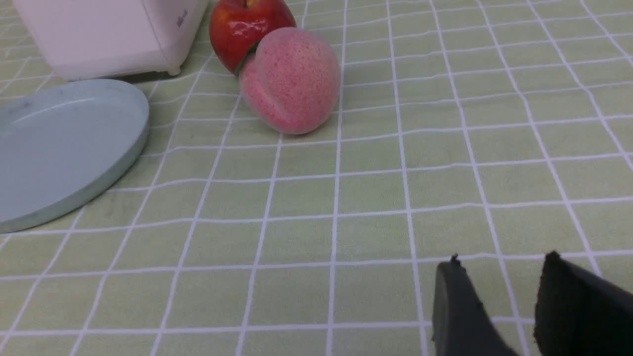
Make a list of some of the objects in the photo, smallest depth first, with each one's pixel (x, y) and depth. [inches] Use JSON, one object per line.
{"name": "pink peach", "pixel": [291, 81], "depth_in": 12.7}
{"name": "red apple", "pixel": [235, 26], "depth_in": 15.3}
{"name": "light blue plate", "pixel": [62, 147], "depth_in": 15.6}
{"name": "white plastic container", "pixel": [80, 39], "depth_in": 16.2}

